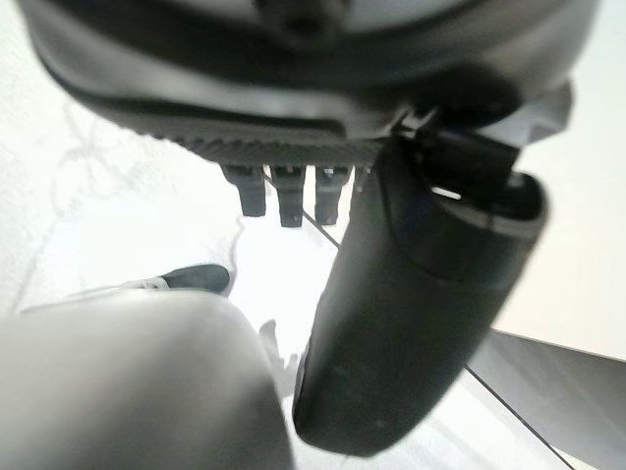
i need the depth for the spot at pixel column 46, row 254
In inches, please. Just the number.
21.8
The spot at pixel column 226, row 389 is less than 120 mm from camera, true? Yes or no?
yes
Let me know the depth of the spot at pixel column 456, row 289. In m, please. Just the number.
0.052
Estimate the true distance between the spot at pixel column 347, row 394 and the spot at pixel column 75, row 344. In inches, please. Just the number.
3.1
